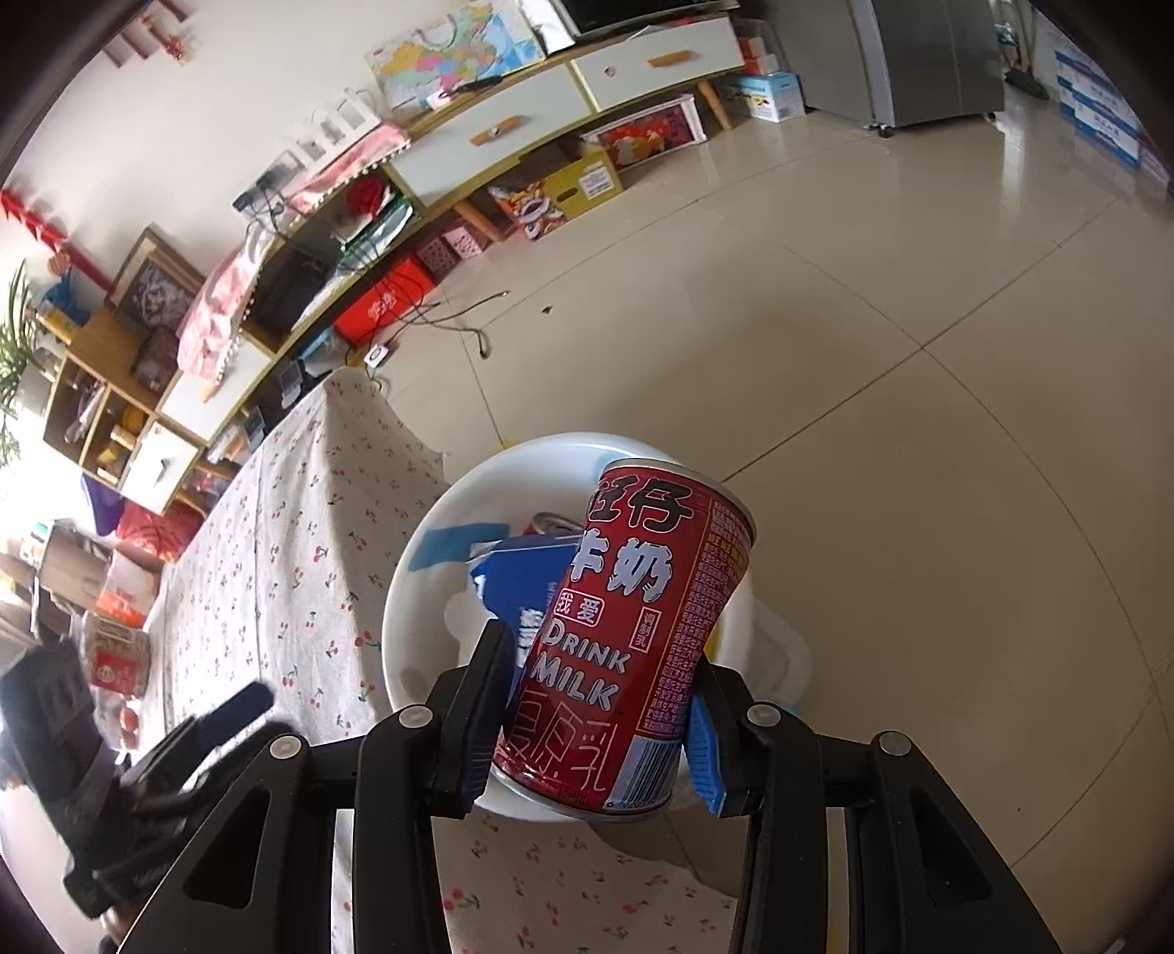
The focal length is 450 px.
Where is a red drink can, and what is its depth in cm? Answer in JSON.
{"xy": [593, 730], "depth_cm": 8.6}
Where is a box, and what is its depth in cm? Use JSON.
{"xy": [544, 203], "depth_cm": 87.5}
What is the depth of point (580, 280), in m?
0.801
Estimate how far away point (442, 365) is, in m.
0.865
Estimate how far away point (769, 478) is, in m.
0.502
